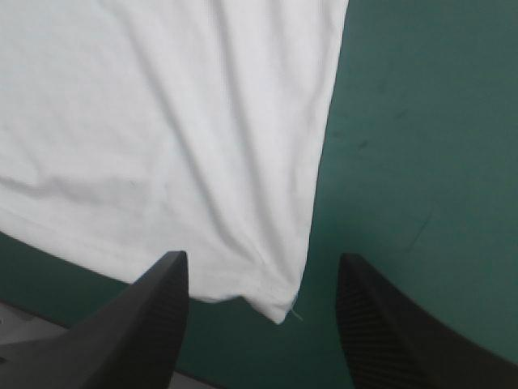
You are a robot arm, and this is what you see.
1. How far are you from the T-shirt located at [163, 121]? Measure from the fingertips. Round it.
19 cm
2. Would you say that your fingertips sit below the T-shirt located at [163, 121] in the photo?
yes
